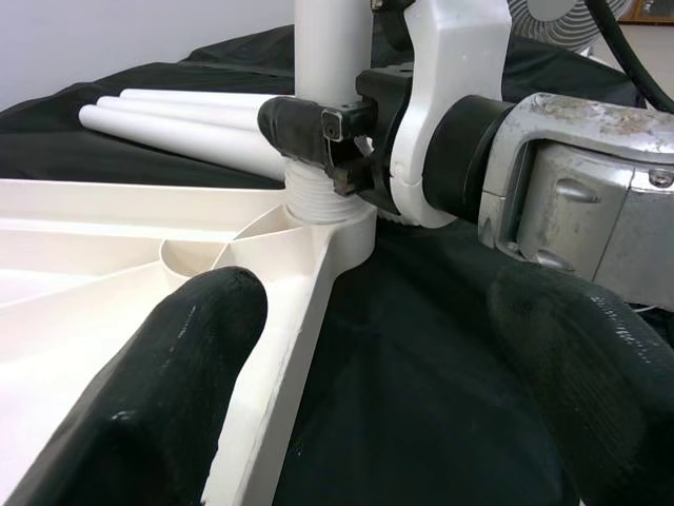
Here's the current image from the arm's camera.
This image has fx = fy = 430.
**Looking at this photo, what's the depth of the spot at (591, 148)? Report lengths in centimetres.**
11.9 cm

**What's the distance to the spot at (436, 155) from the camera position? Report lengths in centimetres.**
15.8 cm

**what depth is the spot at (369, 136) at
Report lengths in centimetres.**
18.4 cm

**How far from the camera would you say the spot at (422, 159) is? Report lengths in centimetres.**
16.2 cm

